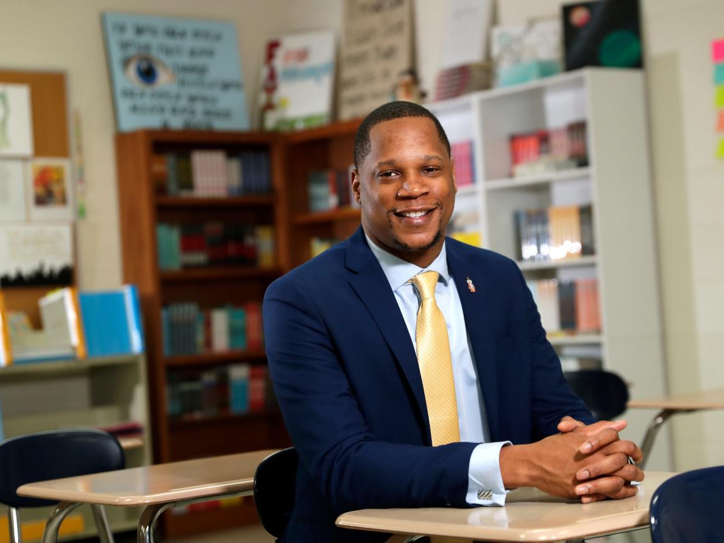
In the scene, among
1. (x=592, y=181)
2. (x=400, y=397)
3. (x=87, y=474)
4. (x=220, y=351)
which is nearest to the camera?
(x=400, y=397)

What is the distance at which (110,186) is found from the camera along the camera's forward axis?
599 centimetres

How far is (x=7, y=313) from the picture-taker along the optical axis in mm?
5493

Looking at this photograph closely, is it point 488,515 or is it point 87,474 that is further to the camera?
point 87,474

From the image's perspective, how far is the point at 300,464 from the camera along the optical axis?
2105mm

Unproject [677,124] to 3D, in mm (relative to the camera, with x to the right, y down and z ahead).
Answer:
(1420, -664, 4751)

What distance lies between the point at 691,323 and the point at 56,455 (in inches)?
114

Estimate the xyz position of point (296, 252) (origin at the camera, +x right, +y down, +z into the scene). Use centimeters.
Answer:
(-40, -12, 635)

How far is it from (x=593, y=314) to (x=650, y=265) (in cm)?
35

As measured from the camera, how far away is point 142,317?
5817mm

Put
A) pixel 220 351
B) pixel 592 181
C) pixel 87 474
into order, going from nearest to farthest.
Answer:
pixel 87 474 → pixel 592 181 → pixel 220 351

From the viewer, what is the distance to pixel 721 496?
1.70m

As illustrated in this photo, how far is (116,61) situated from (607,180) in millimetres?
2924

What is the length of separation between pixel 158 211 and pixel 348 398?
4.37 meters

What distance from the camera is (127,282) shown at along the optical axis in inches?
234

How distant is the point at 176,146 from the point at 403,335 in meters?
4.39

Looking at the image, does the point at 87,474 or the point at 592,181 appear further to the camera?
the point at 592,181

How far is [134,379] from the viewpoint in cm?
555

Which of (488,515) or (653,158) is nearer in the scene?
(488,515)

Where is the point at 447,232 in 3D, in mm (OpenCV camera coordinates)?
(444, -200, 5456)

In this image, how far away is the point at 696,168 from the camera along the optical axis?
467cm

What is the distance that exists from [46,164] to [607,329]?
3.14m

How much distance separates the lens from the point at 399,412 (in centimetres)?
201
